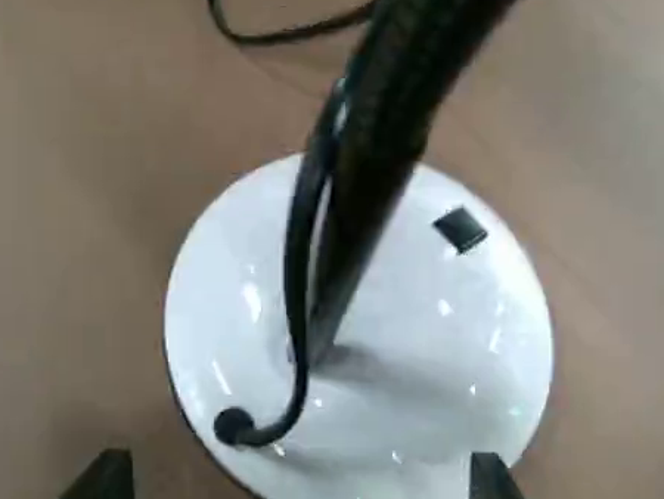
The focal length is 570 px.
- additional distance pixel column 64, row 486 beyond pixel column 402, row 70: 10.7cm
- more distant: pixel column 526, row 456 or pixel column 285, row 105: pixel column 285, row 105
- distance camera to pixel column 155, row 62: 25.1cm
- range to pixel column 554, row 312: 22.7cm
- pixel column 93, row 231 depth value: 21.1cm
